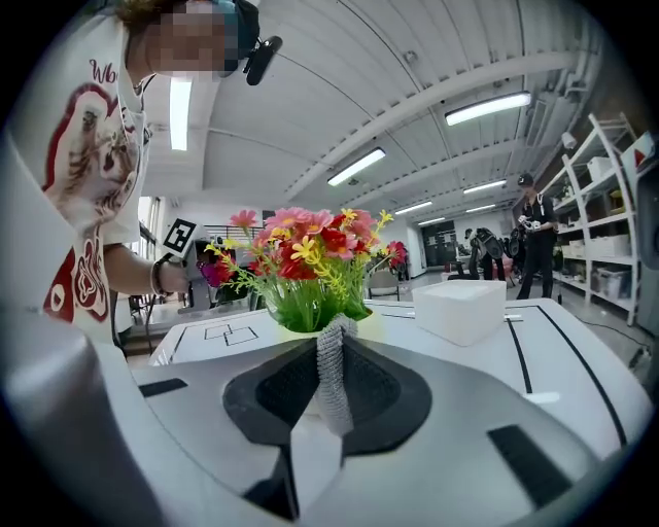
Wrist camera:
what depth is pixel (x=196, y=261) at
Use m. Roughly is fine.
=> 0.2
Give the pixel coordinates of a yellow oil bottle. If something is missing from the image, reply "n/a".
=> n/a
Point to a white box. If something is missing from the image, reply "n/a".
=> (x=466, y=308)
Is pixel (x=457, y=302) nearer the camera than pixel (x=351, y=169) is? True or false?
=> true
